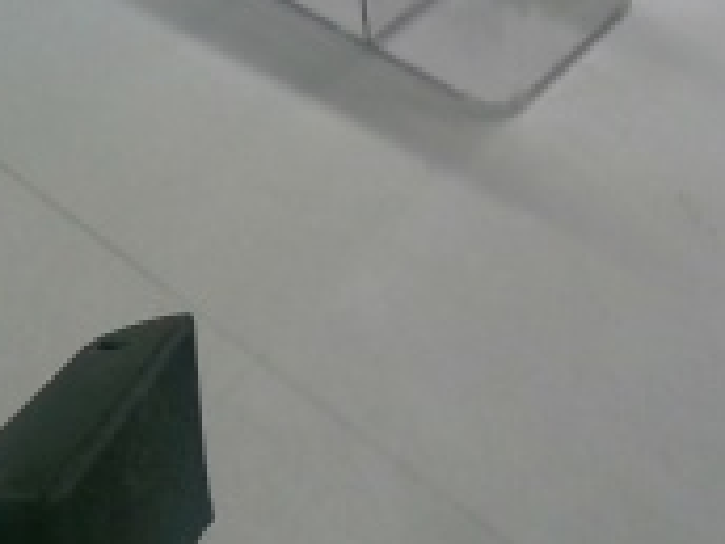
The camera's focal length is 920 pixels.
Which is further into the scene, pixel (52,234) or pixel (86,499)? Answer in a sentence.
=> I'd go with pixel (52,234).
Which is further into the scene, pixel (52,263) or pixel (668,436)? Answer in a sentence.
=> I'd go with pixel (52,263).
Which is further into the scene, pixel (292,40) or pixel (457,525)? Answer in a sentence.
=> I'd go with pixel (292,40).
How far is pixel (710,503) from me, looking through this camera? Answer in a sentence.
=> That's 15.9 cm.
